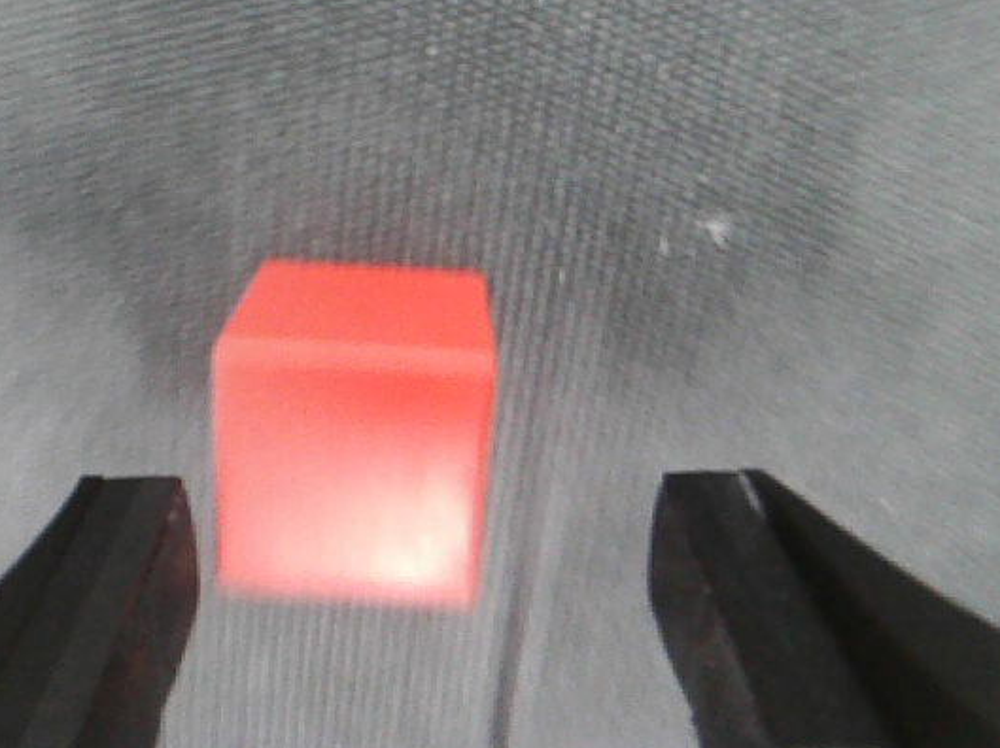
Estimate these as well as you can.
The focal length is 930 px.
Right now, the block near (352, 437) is 2 cm from the gripper tips.
